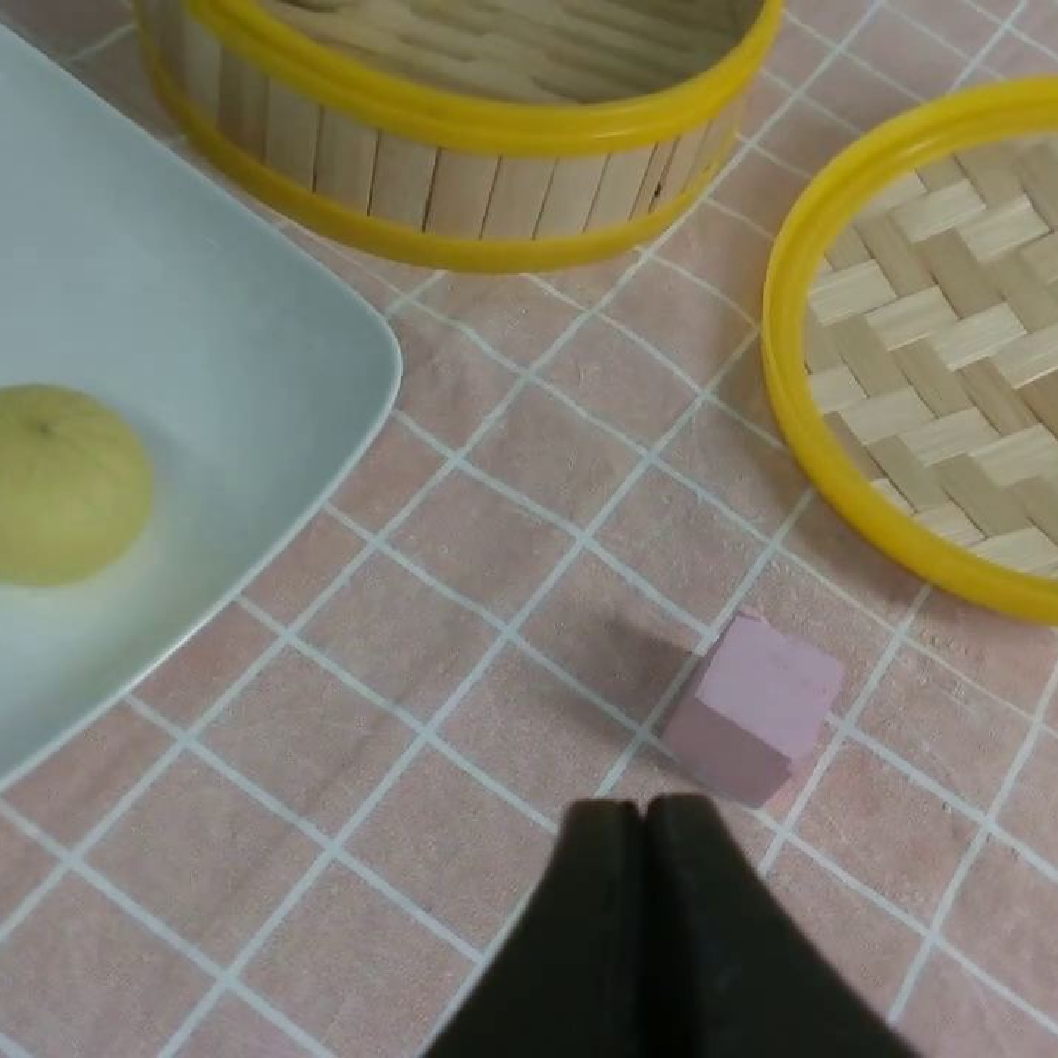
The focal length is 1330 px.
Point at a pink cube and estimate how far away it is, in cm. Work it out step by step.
Location: (757, 707)
Opposite edges: (688, 673), (812, 749)
Size in pixels = √((812 − 688)² + (749 − 673)²) = 145 px
Real size ≈ 3.9 cm
Distance = focal length × real size / size in pixels = 1330 × 3.9 / 145 = 35.8 cm
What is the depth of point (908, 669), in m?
0.41
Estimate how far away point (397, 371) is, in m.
0.40
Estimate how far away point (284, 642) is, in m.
0.38
